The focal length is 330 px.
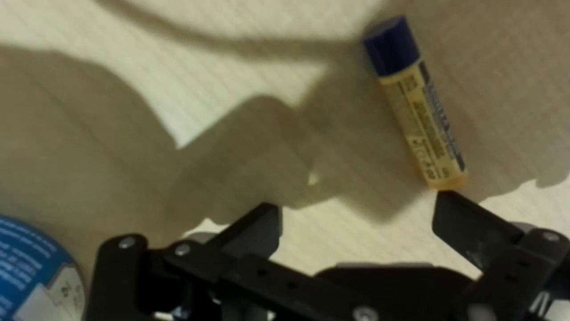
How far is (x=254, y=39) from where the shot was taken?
11.3 cm

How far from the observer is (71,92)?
0.362 feet

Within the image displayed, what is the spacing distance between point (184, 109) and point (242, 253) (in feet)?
0.18

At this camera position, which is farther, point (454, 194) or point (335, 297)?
point (454, 194)

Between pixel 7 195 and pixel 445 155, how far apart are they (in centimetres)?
16.1

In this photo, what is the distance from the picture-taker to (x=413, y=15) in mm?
117

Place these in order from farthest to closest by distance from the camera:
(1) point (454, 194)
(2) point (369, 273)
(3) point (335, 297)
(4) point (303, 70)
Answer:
(1) point (454, 194) → (4) point (303, 70) → (2) point (369, 273) → (3) point (335, 297)

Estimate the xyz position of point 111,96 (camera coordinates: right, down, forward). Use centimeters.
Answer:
(-6.0, -2.2, 11.3)

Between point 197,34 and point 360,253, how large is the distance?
0.11 meters

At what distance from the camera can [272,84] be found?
0.389 feet

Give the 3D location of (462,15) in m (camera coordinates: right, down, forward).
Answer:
(0.065, -0.053, 0.120)

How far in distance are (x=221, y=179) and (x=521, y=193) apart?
5.38 inches

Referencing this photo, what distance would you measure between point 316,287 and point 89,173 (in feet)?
0.31

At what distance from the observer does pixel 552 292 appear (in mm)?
112

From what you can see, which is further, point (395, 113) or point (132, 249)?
point (395, 113)

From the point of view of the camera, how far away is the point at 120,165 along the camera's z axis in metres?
0.12

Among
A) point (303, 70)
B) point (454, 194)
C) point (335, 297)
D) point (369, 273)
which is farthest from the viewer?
point (454, 194)

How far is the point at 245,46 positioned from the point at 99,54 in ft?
0.16

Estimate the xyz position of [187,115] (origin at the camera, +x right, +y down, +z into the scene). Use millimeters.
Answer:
(-36, -17, 118)

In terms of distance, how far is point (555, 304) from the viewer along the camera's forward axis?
0.365 feet

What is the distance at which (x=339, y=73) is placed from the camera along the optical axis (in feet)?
0.40

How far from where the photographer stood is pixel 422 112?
0.11 meters

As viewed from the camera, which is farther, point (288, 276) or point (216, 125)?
point (216, 125)
